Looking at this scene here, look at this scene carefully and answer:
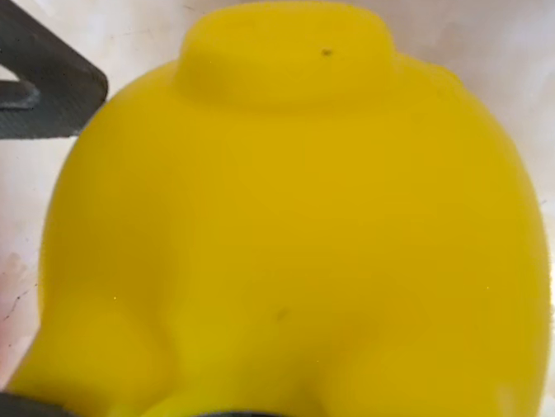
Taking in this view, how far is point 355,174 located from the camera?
0.290ft

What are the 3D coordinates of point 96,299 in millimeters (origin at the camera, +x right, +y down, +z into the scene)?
(-29, 13, 90)

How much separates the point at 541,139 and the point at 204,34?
10.9cm

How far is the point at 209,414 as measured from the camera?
0.286ft

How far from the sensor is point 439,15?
6.05 inches

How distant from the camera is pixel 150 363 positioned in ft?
0.280

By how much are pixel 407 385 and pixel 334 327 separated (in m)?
0.013

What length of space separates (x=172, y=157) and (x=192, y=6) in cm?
8.7

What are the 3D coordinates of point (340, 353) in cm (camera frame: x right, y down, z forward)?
(0.9, 1.9, 8.3)

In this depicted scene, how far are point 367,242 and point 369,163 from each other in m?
0.012

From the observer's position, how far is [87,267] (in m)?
0.093

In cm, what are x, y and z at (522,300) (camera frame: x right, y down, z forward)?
(4.3, 1.5, 10.1)

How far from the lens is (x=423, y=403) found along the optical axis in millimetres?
83

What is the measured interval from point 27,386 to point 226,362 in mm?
30

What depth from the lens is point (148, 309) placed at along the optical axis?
88mm

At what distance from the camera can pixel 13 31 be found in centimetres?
10.4

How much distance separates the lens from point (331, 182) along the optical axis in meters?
0.088
